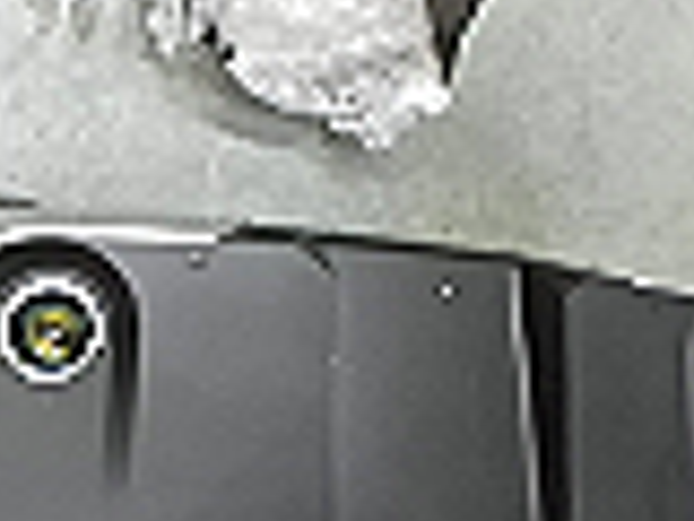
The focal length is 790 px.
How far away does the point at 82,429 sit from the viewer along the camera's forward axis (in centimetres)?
42.8

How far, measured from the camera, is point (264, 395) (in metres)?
0.480

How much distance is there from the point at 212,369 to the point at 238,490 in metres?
0.074

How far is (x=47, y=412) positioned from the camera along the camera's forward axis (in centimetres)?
42.0

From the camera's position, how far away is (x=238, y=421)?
18.50 inches

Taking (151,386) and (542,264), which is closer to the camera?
(151,386)

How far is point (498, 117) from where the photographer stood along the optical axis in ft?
3.042

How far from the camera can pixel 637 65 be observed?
3.377ft

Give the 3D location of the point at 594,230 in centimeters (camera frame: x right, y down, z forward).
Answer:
(30.9, -3.8, 99.9)

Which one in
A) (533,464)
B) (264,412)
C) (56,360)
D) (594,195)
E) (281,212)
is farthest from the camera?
(594,195)

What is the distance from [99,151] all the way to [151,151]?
0.047 metres

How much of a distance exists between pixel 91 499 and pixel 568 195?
720mm

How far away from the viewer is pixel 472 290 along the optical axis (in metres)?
0.618

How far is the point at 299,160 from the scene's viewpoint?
0.799 metres

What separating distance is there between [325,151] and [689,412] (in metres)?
0.417

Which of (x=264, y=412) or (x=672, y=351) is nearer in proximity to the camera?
(x=264, y=412)

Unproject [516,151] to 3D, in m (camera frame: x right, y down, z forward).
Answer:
(0.199, -0.129, 0.941)
